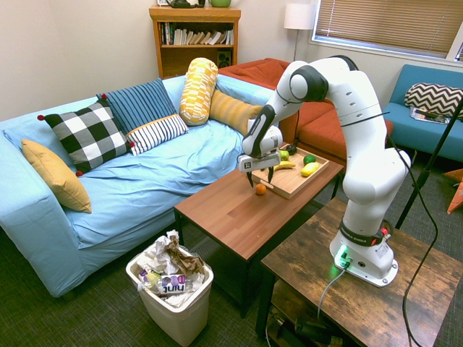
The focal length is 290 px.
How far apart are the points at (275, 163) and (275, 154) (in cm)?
5.1
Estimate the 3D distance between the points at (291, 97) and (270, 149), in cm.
27.2
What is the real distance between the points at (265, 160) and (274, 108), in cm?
37.0
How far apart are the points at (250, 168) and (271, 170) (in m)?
0.112
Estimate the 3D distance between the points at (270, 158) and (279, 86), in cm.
42.9
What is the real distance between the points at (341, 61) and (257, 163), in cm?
60.6
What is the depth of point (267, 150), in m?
1.163
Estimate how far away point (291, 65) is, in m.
0.914
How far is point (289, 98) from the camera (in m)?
0.959
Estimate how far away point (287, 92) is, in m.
0.949
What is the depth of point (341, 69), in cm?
81.9
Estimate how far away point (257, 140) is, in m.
1.097
